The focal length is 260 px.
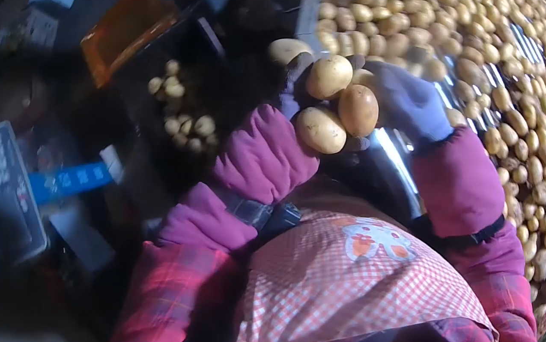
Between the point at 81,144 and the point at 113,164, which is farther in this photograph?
the point at 81,144

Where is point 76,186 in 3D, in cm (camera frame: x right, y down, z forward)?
(-48.7, 4.8, 51.8)

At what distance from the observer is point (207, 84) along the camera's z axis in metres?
0.790

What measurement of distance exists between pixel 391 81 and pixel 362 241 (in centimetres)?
17.1

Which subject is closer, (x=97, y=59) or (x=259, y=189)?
(x=259, y=189)

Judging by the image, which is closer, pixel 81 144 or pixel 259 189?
pixel 259 189

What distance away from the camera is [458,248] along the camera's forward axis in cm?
25.6

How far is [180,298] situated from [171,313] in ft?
0.062

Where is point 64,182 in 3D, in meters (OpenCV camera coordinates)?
(-0.503, 0.038, 0.486)

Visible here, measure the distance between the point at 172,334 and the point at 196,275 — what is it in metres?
0.069

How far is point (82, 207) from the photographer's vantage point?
4.638 ft

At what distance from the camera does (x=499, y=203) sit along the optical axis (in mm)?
224

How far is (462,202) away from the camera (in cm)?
22.8

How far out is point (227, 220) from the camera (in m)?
0.289

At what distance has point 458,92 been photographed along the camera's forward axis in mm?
410

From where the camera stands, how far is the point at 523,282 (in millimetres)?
173

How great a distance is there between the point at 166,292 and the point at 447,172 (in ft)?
0.944

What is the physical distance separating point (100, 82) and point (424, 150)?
78.2cm

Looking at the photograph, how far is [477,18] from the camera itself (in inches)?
14.09

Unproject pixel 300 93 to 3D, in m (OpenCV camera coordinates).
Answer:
(0.030, -0.085, 0.280)

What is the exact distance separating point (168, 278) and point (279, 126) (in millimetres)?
192

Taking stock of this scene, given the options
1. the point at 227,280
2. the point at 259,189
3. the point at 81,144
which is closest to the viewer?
the point at 227,280

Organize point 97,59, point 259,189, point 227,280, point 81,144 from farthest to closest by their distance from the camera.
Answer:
1. point 81,144
2. point 97,59
3. point 259,189
4. point 227,280
